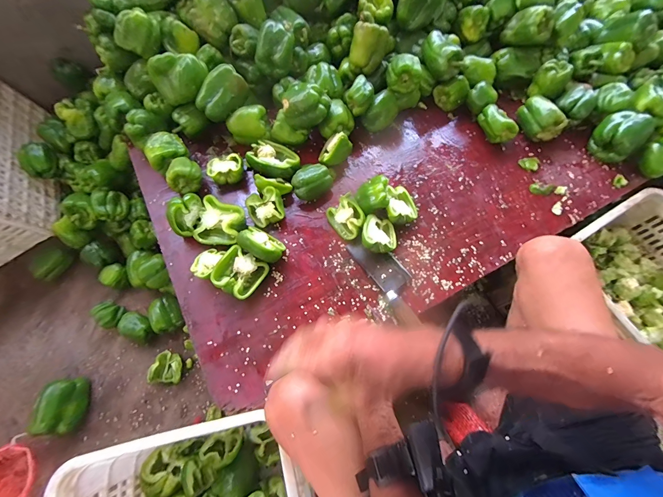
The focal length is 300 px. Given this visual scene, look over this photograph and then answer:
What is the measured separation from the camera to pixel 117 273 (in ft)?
2.80

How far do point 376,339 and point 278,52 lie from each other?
0.66 m

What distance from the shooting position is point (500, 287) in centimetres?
85.3

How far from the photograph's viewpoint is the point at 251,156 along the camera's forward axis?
0.65 metres

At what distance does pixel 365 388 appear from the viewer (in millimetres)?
268

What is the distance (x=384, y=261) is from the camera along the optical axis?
0.60 metres

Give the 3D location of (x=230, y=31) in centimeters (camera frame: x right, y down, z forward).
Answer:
(-23.3, -49.9, 68.8)

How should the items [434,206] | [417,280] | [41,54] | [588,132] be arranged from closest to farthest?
1. [417,280]
2. [434,206]
3. [588,132]
4. [41,54]

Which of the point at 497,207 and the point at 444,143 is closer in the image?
the point at 497,207

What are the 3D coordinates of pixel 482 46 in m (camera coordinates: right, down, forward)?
(0.399, -0.533, 0.789)

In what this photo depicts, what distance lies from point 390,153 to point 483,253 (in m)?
0.32

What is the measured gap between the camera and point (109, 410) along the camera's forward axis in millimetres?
820

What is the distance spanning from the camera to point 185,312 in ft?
1.80

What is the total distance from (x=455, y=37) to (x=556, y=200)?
18.37 inches

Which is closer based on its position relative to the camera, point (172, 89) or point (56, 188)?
point (172, 89)

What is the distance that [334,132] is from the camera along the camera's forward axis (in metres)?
0.70

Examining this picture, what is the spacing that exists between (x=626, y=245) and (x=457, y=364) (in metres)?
0.76

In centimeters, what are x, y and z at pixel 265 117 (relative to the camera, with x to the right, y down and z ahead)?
(-15.3, -30.3, 69.1)

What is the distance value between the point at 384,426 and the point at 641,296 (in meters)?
0.73

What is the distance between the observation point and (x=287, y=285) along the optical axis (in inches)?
22.57

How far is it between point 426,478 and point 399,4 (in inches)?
37.63

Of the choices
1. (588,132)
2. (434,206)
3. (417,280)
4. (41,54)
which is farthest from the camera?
(41,54)

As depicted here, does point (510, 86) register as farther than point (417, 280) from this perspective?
Yes
